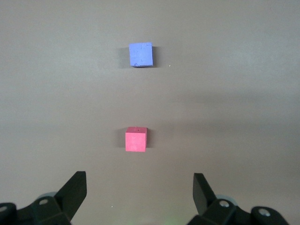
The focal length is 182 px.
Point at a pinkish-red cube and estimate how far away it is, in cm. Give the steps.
Location: (136, 139)
Opposite edges: (135, 152), (136, 127)
Size in the image = √((136 - 135)² + (152 - 127)²) = 25 px
Physical size ≈ 7.5 cm
Depth = focal length · physical size / size in the image = 182 · 7.5 / 25 = 54.6 cm
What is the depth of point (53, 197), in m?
0.114
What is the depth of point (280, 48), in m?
0.531
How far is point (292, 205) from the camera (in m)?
0.635
